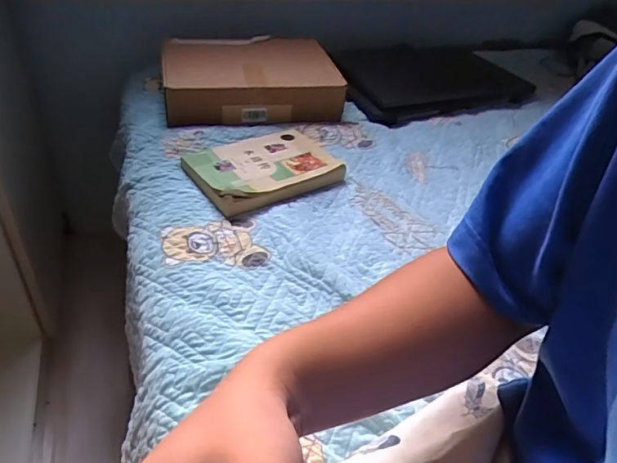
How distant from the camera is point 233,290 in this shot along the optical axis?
1.939ft

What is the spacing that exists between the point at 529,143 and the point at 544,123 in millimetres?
16

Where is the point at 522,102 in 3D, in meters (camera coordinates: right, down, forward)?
(0.498, -0.301, 1.135)

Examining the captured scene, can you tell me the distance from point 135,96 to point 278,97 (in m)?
0.33

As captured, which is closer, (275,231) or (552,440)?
(552,440)

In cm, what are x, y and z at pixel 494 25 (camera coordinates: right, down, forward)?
(52.5, -58.2, 137.0)

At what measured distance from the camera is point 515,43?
1388mm

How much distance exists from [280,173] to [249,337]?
0.32 metres

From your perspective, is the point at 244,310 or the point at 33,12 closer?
the point at 244,310

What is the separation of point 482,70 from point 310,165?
0.82m

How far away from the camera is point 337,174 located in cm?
80.8

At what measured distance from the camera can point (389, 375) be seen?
0.28m

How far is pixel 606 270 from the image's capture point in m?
0.27

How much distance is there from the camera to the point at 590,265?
276mm

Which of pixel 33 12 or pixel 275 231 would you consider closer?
pixel 275 231

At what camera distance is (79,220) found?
1.40m

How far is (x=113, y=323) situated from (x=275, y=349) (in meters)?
0.94

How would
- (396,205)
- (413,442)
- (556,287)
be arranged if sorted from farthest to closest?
(396,205) → (413,442) → (556,287)

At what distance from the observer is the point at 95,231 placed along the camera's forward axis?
4.630 ft

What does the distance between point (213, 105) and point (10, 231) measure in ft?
1.50

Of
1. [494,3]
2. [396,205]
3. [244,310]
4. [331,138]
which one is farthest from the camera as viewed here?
[494,3]

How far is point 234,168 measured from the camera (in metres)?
0.78

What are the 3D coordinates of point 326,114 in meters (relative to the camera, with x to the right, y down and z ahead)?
(0.037, -0.247, 1.000)
